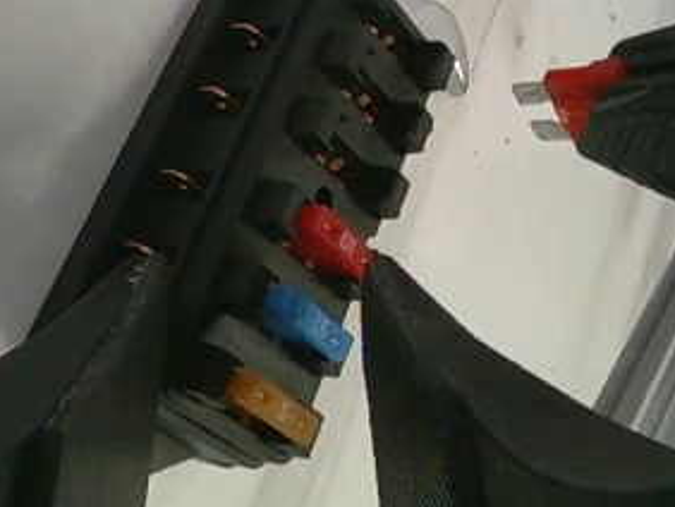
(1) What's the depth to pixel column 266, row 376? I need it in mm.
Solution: Around 156 mm
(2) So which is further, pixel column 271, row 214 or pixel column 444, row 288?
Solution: Pixel column 444, row 288
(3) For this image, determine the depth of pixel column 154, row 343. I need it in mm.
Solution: Around 134 mm
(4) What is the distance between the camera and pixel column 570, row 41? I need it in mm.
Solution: Around 306 mm
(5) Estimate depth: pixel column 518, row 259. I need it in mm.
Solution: Around 288 mm
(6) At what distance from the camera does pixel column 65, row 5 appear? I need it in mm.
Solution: Around 158 mm
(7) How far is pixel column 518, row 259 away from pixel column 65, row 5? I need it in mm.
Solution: Around 171 mm
